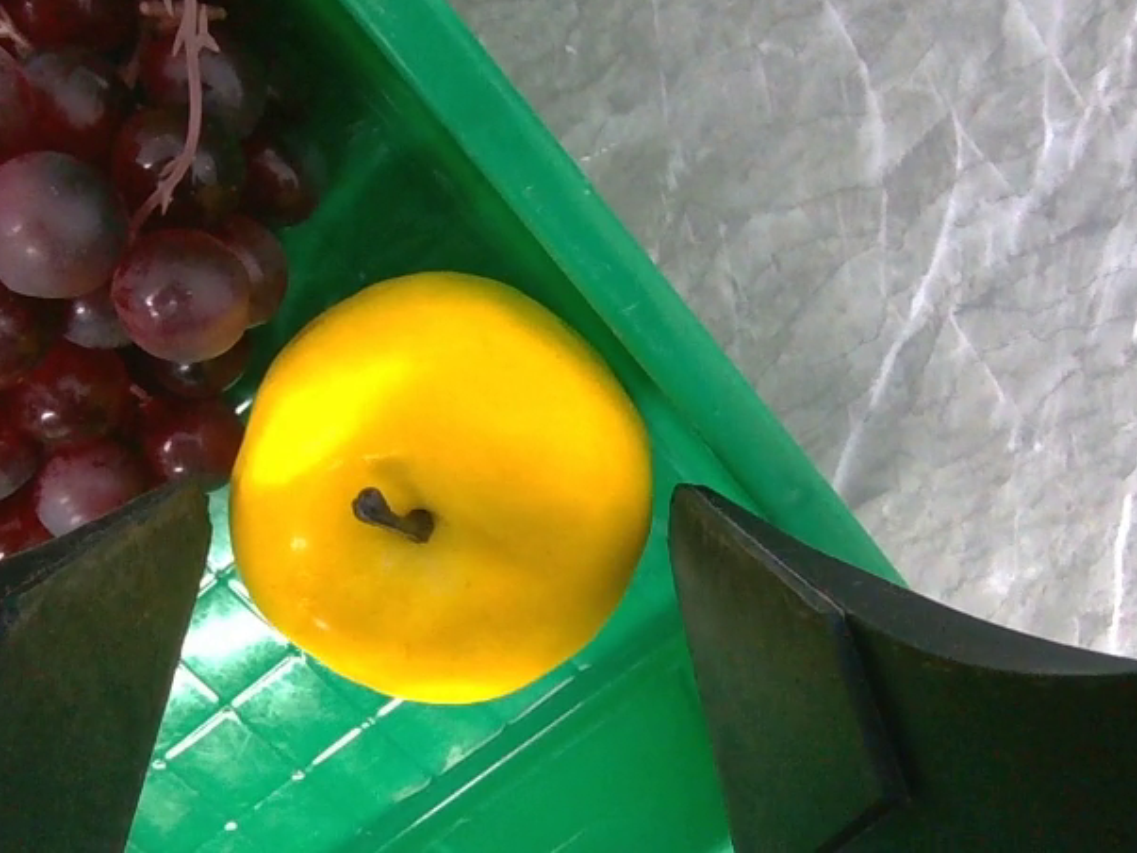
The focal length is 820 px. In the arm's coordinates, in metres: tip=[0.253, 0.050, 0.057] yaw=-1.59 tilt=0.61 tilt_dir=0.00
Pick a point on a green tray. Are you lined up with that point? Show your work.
Green tray: at (304, 767)
Where the gripper would land if it went straight down: (439, 499)
Error right in the picture ≈ -0.040 m
Error up in the picture ≈ -0.098 m
Picture right, in the arm's axes = (cos(yaw), sin(yaw)) = (cos(-1.59), sin(-1.59)) = (-0.019, -1.000)
Picture up, in the arm's axes = (-sin(yaw), cos(yaw)) = (1.000, -0.019)
Move = error right × picture right + error up × picture up = -0.040 × (-0.019, -1.000) + (-0.098) × (1.000, -0.019) = (-0.097, 0.042) m
Goal = tip + move = (0.253, 0.050) + (-0.097, 0.042) = (0.156, 0.092) m
Distance to move = √((-0.097)² + 0.042²) = 0.106 m
Lined up (within 0.02 m)? 0.106 ≥ 0.02, so no
